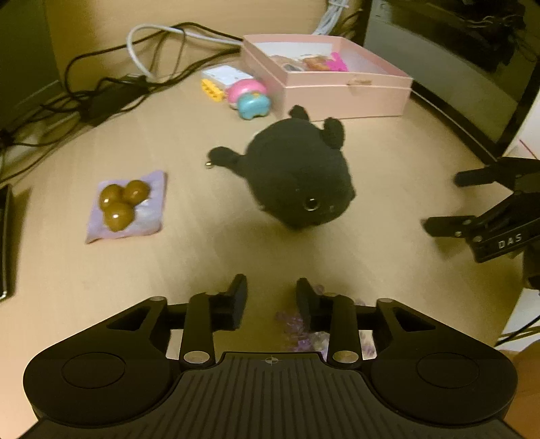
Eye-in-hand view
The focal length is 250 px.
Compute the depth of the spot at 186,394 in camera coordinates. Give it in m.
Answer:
0.046 meters.
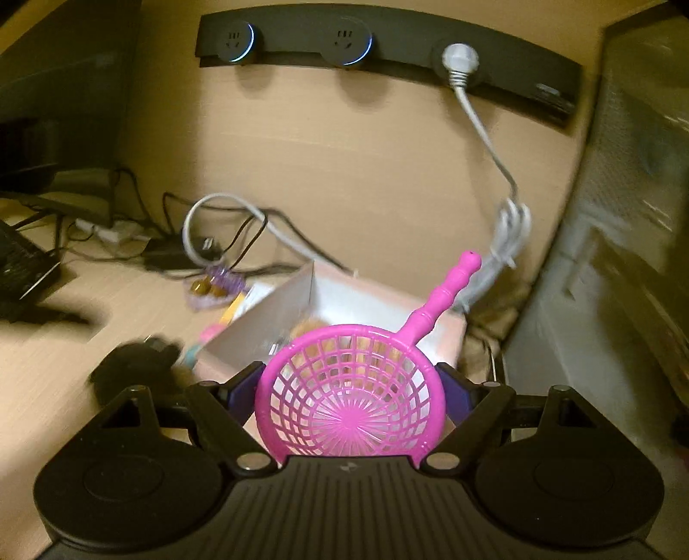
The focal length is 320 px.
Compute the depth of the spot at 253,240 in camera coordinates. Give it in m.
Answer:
0.414 meters.
